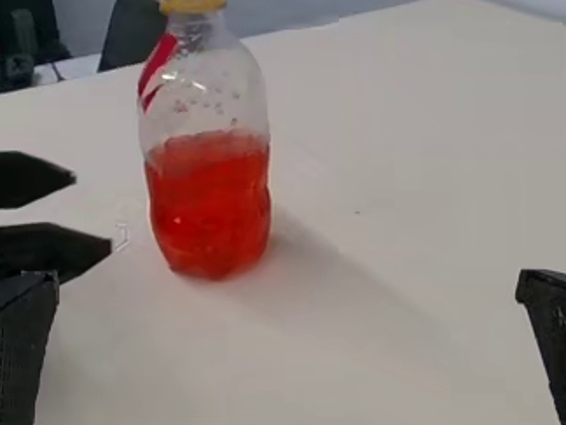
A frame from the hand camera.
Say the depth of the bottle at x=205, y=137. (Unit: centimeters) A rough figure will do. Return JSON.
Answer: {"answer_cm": 35}
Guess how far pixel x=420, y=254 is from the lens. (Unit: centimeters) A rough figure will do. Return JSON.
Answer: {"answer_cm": 40}
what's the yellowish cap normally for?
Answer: sealing the contents in
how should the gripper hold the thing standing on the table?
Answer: grip it gently around the middle and keep it upright, since squeezing too hard could dent the thin plastic.
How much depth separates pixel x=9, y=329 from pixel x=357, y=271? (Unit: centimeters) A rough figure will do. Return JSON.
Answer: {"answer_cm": 31}
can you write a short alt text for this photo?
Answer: a clear plastic bottle about half full of red liquid stands on a pale table, with dark gripper parts at the edges.
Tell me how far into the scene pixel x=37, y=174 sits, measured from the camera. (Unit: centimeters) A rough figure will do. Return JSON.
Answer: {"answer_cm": 33}
